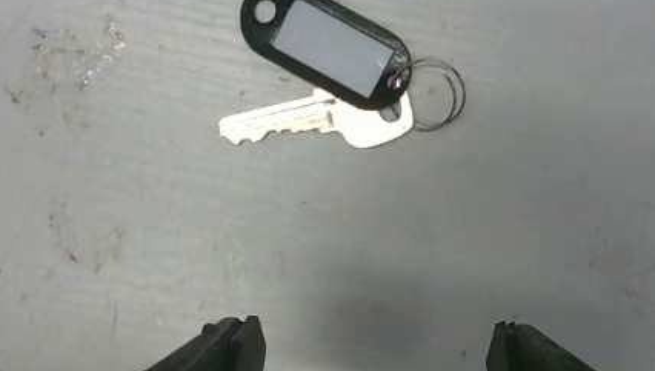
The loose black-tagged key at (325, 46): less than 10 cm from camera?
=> No.
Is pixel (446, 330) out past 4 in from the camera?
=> Yes.
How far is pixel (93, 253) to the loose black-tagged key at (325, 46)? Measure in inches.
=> Roughly 3.5 in.
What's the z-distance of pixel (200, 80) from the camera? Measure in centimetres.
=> Roughly 19.0 cm.
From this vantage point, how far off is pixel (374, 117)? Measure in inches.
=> Roughly 7.2 in.
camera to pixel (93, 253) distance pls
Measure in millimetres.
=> Roughly 198 mm.
